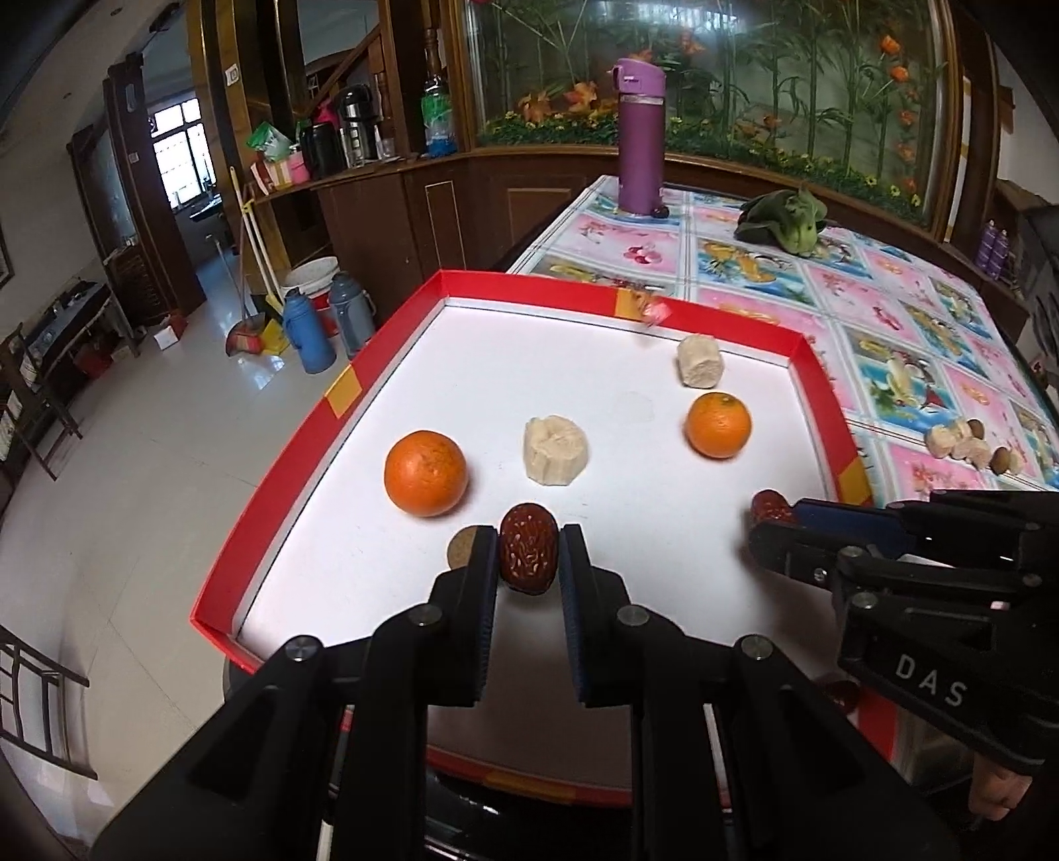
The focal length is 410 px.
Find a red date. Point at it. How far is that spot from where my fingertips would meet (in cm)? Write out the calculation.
Where the fingertips would meet: at (524, 542), depth ≈ 13.1 cm
Red date: at (527, 547), depth ≈ 11.3 cm
Ahead = object depth − fingertip depth = 11.3 − 13.1 = -1.8 cm
Right of the fingertips ≈ 0.1 cm
Down from the fingertips ≈ -0.3 cm
Distance = √(ahead² + right² + down²) = √((-1.8)² + 0.1² + (-0.3)²) = 1.8 cm
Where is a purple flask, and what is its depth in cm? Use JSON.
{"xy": [639, 136], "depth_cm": 38.7}
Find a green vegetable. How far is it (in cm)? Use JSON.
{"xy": [785, 222], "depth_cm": 35.9}
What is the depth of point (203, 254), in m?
2.565
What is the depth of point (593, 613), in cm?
8.0
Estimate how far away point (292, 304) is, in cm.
130.4
